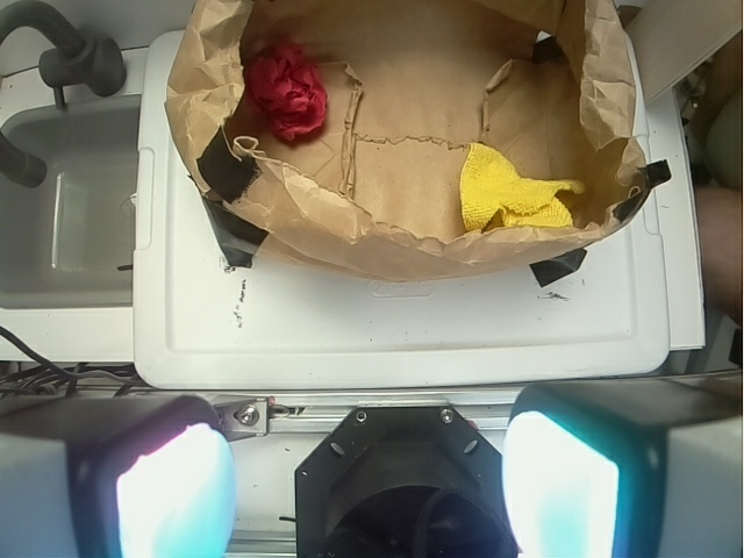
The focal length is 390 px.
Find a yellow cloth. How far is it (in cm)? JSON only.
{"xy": [506, 191], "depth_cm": 24.3}
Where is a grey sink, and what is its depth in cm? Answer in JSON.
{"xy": [64, 221], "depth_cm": 34.8}
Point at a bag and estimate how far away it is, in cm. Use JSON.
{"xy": [384, 244], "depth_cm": 16.2}
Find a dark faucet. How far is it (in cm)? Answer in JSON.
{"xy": [69, 52], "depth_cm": 27.7}
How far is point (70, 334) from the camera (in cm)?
30.3
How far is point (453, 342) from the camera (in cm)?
28.2
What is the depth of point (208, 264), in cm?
29.3
